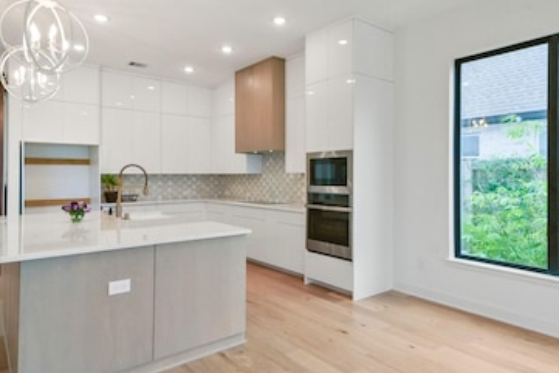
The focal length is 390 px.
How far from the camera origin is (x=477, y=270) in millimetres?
3475

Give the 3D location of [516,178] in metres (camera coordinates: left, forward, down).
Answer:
(-2.09, 3.31, -0.07)

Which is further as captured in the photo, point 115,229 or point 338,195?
point 338,195

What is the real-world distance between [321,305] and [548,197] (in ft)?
7.15

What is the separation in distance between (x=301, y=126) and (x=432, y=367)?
121 inches

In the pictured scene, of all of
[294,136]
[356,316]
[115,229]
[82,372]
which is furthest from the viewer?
[294,136]

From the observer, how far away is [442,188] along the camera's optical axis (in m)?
3.72

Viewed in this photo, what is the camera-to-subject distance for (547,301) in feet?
9.95

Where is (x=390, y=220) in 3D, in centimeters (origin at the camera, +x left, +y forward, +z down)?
(-124, 422, 36)

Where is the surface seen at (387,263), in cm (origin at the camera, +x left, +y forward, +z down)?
(-119, 420, 83)

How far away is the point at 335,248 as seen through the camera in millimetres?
4091

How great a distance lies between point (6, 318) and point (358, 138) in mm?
3163

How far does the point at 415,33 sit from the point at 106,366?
391 centimetres

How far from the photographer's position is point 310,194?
4388mm

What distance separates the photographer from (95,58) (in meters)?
5.10

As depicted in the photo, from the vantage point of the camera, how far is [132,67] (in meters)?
5.53

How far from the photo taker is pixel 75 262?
2.25 meters

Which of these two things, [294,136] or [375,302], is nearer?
[375,302]

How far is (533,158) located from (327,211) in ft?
6.45

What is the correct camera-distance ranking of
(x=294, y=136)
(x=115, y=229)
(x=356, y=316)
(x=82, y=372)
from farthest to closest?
(x=294, y=136) → (x=356, y=316) → (x=115, y=229) → (x=82, y=372)

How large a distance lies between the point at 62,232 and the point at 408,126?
325 centimetres

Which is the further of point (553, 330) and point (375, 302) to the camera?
point (375, 302)

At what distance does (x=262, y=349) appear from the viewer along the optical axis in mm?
2882
